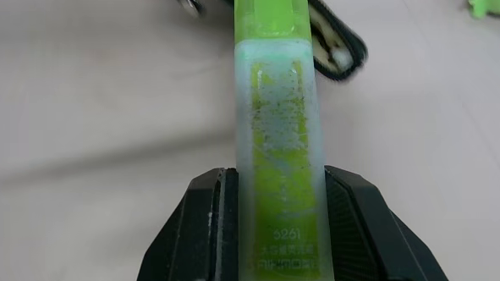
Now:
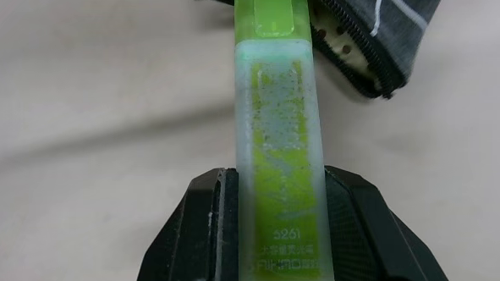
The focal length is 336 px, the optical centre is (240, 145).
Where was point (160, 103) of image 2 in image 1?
[108, 82]
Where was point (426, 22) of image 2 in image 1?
hidden
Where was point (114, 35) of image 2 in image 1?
[72, 28]
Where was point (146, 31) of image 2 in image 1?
[99, 27]
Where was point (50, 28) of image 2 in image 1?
[17, 17]
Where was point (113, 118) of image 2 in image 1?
[68, 91]
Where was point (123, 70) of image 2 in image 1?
[78, 55]
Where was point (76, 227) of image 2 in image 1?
[33, 172]
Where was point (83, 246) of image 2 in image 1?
[38, 187]
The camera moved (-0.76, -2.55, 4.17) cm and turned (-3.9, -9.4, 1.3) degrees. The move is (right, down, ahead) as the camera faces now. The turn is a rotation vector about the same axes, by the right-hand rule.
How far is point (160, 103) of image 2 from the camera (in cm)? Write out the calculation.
Match in image 1: (108, 82)
Lens distortion: small
Corrected for the turn = (108, 82) rotated by (3.9, 9.4, -1.3) degrees = (165, 64)
Shift in y = 64 - 103 = -39 px
Pixels from centre = 64 - 145 = -81 px
Depth = (focal length * move down - pixels from centre * move ahead) / shift = (336 * (-2.55) - (-81) * 4.17) / (-39) = (-856.8 - (-337.77)) / (-39) = -519.03 / (-39) = 13.3 cm
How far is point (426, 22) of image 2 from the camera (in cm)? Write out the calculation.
Match in image 1: hidden, so can't triangulate
Depth by eye ~ 13.5 cm
